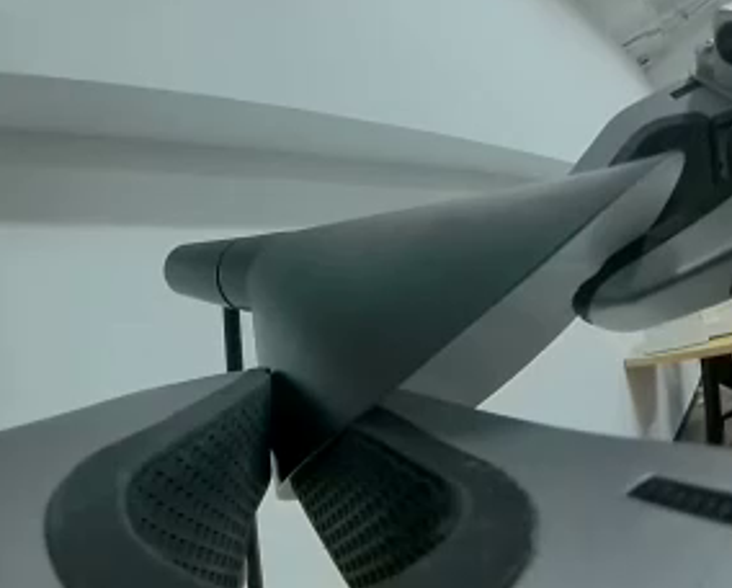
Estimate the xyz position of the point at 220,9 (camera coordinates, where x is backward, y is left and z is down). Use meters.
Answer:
(-0.491, 0.227, -0.463)

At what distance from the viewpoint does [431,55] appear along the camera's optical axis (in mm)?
867

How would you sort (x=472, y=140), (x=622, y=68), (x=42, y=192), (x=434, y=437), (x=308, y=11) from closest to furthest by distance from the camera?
(x=434, y=437) < (x=42, y=192) < (x=308, y=11) < (x=472, y=140) < (x=622, y=68)

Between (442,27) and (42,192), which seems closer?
(42,192)

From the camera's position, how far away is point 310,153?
0.756 m

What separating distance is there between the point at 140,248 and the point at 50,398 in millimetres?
251

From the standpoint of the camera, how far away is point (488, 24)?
117.3cm

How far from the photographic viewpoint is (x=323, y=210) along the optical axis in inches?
29.79

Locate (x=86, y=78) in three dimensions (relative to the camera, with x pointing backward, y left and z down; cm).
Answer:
(-34.8, 34.3, -25.4)

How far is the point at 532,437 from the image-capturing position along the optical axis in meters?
0.083

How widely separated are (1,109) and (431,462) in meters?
0.607

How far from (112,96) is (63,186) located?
0.169m

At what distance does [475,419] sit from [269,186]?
2.176 ft

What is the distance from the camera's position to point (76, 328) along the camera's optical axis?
0.454 meters

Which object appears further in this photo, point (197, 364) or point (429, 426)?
point (197, 364)

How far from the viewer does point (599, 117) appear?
69.66 inches

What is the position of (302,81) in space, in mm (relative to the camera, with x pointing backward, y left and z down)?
(-580, 97, -354)

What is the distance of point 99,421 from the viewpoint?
0.247 feet

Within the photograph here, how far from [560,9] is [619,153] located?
289.7 cm

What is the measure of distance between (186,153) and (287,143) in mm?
196

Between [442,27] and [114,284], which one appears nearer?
[114,284]

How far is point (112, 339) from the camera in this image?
0.484 meters

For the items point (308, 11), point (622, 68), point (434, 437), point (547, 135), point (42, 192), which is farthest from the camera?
point (622, 68)
